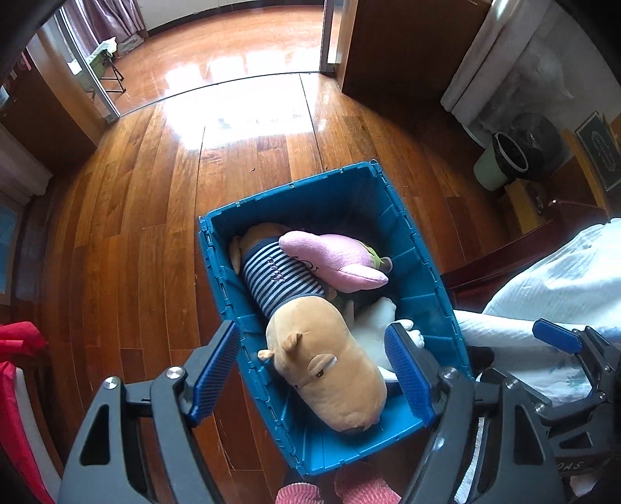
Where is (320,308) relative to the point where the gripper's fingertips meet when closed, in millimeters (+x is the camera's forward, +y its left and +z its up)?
(298, -19, -48)

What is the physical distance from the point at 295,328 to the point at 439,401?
34.7cm

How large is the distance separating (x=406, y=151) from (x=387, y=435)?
1023 millimetres

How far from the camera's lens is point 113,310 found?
662 millimetres

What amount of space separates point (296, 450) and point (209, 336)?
0.453 m

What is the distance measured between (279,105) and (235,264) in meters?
0.859

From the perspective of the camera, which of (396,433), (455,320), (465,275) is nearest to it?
(396,433)

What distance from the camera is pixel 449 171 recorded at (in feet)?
2.930

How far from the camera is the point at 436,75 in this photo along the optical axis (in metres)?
0.816

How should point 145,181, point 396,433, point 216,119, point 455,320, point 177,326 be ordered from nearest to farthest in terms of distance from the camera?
point 396,433
point 455,320
point 177,326
point 145,181
point 216,119

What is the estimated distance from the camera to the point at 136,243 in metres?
0.733

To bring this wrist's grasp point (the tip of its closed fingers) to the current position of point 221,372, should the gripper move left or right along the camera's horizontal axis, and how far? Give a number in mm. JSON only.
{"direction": "left", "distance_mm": 40}

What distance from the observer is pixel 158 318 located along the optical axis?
2.207 feet

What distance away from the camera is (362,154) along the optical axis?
2.870ft

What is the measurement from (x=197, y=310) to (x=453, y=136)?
4.653 feet

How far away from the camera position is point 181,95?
96.4cm

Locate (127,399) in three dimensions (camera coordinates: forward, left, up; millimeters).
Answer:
(58, 69, -52)

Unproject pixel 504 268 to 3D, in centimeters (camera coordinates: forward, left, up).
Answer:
(39.4, -42.5, -1.2)

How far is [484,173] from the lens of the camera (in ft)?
2.750

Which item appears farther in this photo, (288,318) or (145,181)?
(145,181)

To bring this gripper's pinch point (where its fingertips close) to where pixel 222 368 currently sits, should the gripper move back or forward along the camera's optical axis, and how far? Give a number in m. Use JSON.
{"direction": "back", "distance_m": 0.034}

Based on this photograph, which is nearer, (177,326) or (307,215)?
(307,215)

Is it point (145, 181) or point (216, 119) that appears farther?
point (216, 119)

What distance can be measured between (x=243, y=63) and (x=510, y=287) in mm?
1675

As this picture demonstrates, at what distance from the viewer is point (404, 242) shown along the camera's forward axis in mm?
491

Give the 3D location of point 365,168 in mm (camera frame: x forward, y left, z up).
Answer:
(506, -127, 217)

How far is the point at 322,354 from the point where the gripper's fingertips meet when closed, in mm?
278
